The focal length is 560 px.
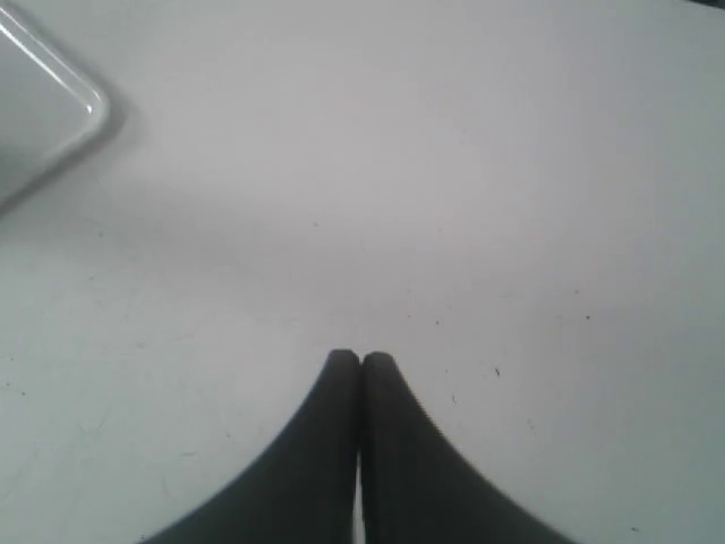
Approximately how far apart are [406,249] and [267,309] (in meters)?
0.102

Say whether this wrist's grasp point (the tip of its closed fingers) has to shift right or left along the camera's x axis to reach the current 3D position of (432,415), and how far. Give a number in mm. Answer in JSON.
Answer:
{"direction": "right", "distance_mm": 43}

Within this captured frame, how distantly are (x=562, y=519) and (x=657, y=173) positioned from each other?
26.7 centimetres

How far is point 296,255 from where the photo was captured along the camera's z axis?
1.230 ft

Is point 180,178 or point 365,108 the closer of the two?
point 180,178

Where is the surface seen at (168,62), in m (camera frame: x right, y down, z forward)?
(-0.150, -0.145, 0.436)

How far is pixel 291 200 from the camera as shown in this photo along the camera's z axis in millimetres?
393

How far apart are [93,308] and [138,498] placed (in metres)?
0.116

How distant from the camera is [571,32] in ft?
1.611

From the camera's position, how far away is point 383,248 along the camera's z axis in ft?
1.257

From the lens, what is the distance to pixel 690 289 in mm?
394

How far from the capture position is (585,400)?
35.1 cm

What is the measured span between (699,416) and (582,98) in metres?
0.254

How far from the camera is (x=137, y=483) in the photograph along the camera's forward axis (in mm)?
307

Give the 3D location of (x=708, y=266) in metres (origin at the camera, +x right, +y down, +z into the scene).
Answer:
(0.248, 0.013, 0.403)

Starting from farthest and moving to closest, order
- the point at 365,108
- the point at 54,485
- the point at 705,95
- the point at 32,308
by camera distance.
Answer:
the point at 705,95 → the point at 365,108 → the point at 32,308 → the point at 54,485

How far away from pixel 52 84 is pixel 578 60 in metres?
0.418

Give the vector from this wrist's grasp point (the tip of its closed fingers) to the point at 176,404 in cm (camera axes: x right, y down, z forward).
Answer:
(-10.7, 5.8, 20.6)

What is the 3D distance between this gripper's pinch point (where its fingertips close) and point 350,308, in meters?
0.242

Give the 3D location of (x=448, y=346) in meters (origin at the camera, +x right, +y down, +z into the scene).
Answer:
(0.055, 0.062, 0.357)

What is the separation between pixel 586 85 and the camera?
0.466 metres

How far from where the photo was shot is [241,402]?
33.0 cm

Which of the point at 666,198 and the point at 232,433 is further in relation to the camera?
the point at 666,198

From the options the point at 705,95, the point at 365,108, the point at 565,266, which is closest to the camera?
the point at 565,266

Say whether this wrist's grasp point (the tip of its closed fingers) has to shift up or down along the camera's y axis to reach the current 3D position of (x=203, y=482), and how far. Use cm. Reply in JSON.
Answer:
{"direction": "down", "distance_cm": 9.6}

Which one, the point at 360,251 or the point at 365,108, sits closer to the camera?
the point at 360,251

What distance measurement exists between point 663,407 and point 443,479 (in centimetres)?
34.1
